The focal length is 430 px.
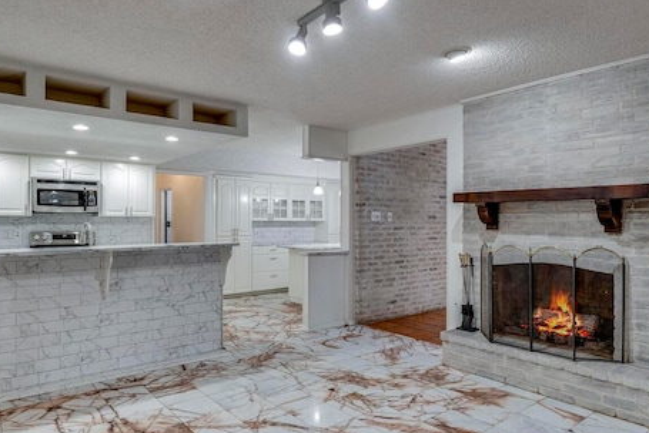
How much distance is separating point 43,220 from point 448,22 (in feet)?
18.5

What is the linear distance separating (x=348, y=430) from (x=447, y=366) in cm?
159

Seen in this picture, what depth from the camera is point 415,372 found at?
3.86m

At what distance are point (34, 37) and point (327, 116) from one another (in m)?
2.84

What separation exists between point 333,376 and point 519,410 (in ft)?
4.69

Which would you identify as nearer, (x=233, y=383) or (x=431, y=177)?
(x=233, y=383)

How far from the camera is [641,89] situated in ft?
10.6

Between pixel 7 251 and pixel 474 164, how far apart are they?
3.99 meters

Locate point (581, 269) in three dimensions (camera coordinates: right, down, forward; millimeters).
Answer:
(1997, 418, 3497)

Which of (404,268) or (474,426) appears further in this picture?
(404,268)

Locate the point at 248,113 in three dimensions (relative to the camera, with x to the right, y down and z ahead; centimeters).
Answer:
(-82, -111, 464)

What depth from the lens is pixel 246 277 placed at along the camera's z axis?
761 cm

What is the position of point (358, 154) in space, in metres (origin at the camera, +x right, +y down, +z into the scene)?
(0.42, -0.79, 5.56)

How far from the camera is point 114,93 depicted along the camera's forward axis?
3521 mm

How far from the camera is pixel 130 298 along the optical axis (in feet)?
12.5

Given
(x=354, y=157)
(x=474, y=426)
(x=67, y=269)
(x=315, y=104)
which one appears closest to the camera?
(x=474, y=426)

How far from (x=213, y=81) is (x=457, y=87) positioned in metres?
2.10

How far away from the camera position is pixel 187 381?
3578mm

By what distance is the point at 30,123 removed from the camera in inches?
145

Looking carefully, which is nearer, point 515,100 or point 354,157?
point 515,100

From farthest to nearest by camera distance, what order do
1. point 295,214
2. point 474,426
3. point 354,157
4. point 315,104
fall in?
point 295,214 > point 354,157 > point 315,104 > point 474,426

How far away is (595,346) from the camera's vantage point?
11.2 feet

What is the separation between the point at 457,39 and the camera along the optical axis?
2.84 meters
